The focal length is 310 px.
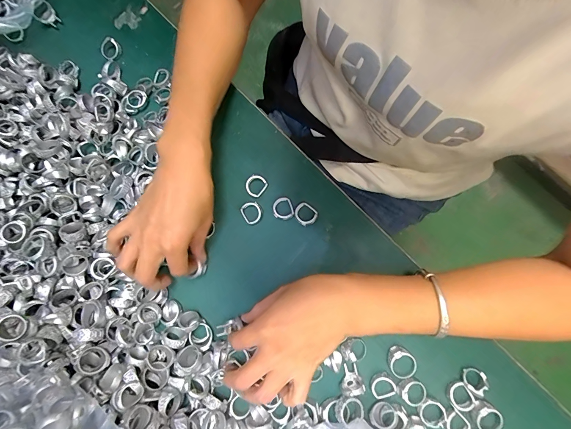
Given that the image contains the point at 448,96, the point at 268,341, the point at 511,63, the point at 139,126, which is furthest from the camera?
the point at 139,126

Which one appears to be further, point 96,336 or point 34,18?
point 34,18

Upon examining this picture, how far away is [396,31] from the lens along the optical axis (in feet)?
0.712

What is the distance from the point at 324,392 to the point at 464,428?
0.431ft

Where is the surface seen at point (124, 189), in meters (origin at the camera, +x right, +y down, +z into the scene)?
(-0.178, -0.028, 0.333)

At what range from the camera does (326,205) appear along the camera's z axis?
1.123ft

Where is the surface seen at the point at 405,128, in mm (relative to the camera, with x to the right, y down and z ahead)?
(100, -73, 264)

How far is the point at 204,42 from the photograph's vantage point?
29.5 cm

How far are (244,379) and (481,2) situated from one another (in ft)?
1.015

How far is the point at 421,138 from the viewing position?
10.52 inches

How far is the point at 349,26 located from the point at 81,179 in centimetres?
32.6

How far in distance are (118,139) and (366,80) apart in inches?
10.96

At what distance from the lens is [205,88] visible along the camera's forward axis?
28.9cm

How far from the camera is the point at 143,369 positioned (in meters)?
0.305

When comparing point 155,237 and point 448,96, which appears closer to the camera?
point 448,96

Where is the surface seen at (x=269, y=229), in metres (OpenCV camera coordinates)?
(-0.018, 0.016, 0.341)

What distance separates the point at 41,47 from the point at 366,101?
16.49 inches

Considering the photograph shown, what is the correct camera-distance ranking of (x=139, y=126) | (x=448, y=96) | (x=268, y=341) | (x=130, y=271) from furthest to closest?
(x=139, y=126), (x=130, y=271), (x=268, y=341), (x=448, y=96)

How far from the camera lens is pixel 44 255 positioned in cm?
31.4

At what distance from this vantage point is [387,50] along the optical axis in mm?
227

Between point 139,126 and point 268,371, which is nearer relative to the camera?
point 268,371

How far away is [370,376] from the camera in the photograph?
0.321 metres

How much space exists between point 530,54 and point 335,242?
219mm
